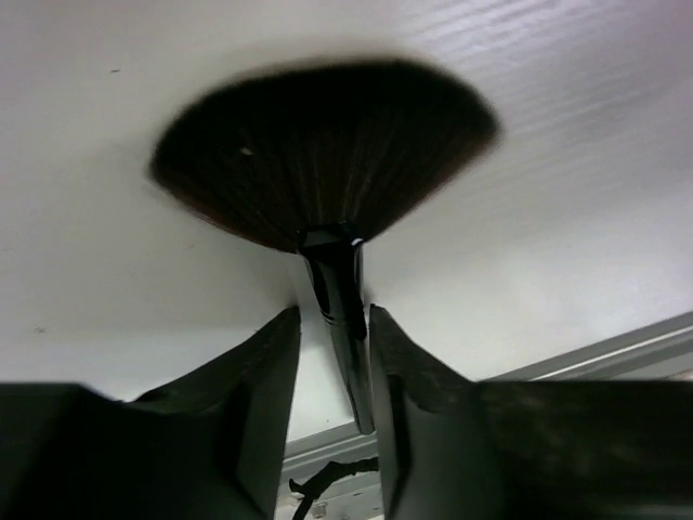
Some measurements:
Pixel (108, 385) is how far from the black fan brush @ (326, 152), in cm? Estimated: 12.5 cm.
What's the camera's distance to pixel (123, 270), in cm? Maybe 11.8 cm.
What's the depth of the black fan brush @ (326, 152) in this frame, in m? 0.104 m or so.
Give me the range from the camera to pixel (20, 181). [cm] 9.3 cm.
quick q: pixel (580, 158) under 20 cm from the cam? Yep
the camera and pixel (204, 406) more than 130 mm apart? Nope
